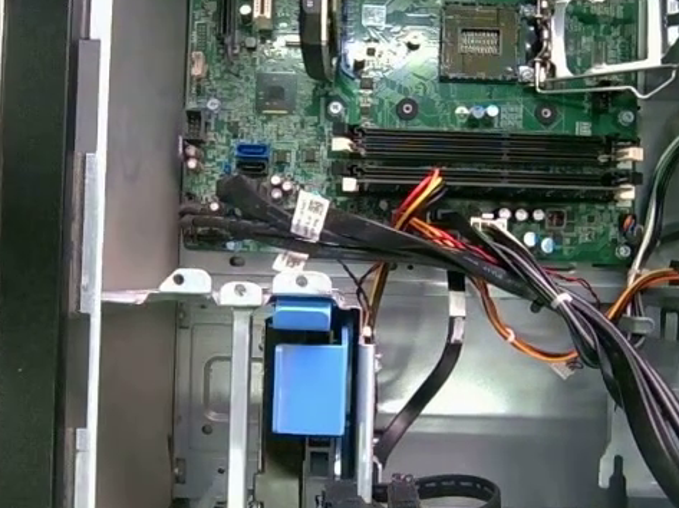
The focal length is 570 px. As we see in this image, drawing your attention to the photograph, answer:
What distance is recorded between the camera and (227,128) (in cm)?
30.8

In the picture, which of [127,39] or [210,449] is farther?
[210,449]

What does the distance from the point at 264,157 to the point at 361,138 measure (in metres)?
0.051

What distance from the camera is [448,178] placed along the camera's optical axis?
0.295m

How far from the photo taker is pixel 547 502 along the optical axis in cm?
31.9

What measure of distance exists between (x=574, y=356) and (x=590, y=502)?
9.4cm

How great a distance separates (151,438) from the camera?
0.272m

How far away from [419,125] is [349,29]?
0.065 meters

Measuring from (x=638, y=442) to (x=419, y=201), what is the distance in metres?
0.124

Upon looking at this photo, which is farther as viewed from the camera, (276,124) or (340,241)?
(276,124)

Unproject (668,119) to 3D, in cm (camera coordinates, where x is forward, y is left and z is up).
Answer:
(31.7, -18.2, 7.4)

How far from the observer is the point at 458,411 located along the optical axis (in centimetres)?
32.1

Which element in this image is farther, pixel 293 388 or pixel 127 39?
pixel 127 39

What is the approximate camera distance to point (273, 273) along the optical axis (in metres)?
0.318

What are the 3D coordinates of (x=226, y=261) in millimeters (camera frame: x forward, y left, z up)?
(317, 63, -4)

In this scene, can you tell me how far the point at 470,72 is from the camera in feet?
1.012

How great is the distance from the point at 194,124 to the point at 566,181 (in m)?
0.198

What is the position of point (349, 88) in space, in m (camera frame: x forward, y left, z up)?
(0.310, -0.005, 0.089)

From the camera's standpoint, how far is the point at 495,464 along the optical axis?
319 millimetres

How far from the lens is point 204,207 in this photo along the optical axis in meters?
0.294

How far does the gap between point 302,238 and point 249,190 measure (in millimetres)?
33

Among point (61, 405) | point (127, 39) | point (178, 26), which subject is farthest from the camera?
point (178, 26)

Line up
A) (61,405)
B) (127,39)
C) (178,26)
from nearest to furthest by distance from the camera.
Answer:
(61,405)
(127,39)
(178,26)
